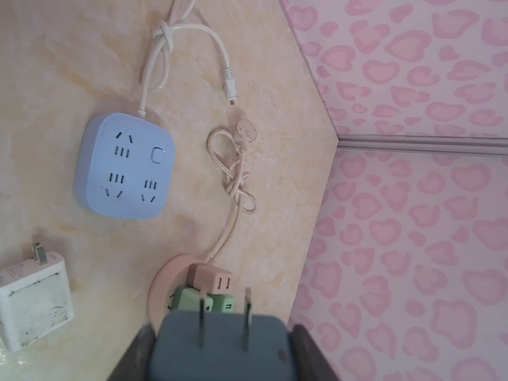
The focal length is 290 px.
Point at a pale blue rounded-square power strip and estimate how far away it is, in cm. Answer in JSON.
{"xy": [127, 149], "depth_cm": 29.5}
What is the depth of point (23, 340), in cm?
24.0
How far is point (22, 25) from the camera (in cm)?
24.3
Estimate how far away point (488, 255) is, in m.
0.603
